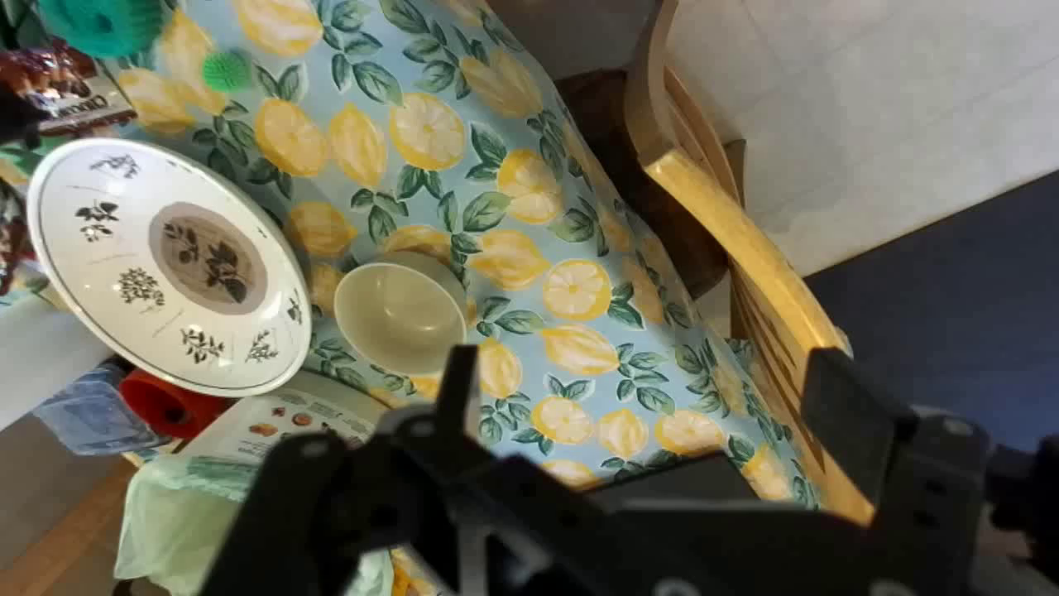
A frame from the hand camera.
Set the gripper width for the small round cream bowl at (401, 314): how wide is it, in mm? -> Approximately 139 millimeters.
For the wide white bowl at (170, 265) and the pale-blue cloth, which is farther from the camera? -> The farther one is the wide white bowl.
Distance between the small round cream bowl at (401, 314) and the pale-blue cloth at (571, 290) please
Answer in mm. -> It comes to 203 millimeters.
